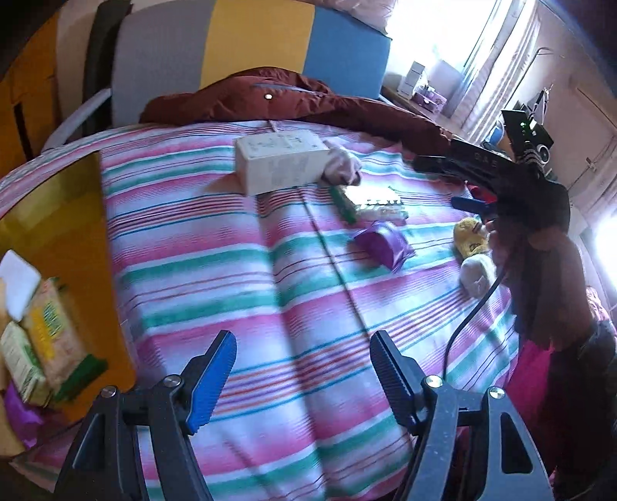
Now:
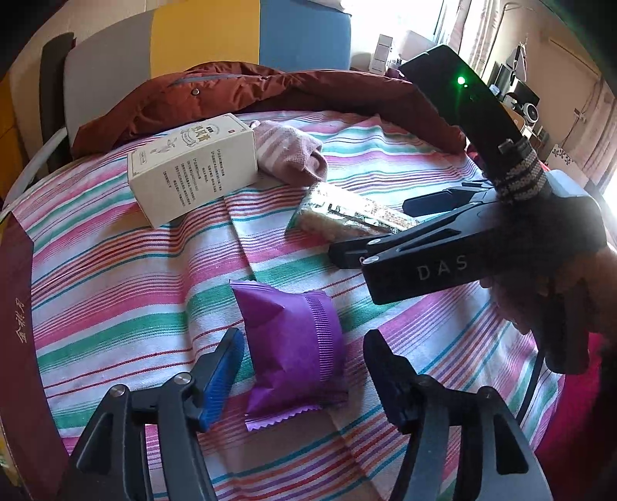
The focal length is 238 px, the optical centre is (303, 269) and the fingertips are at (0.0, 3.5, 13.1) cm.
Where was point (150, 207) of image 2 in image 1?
[252, 181]
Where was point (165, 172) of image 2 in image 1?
[271, 162]
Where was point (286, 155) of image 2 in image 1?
[341, 169]
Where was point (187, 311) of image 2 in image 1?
[278, 251]
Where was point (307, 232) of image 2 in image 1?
[348, 220]
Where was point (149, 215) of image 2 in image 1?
[249, 186]
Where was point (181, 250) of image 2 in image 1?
[267, 214]
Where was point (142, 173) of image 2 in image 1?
[256, 158]
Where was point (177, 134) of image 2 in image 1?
[275, 136]
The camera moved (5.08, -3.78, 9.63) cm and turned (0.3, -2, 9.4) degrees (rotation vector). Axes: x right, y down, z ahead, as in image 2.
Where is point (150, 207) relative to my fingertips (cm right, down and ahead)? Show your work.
In image 1: (252, 181)
Lens distortion: too large to triangulate
Depth by eye ≈ 14.2 cm
Right of the camera ≈ -11.1 cm
Down from the camera ≈ -4.5 cm
Offset = (right, down, depth) - fingertips = (-11.1, -4.5, 14.2) - (0.0, 3.5, 13.1) = (-11.1, -8.0, 1.1) cm
Between the fingers? no
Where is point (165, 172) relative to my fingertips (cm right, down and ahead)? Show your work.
In image 1: (271, 162)
Lens distortion: too large to triangulate
Depth by eye ≈ 13.1 cm
Right of the camera ≈ -9.3 cm
Down from the camera ≈ -6.5 cm
Offset = (right, down, depth) - fingertips = (-9.3, -6.5, 13.1) - (0.0, 3.5, 13.1) = (-9.3, -10.0, 0.0) cm
Between the fingers? no
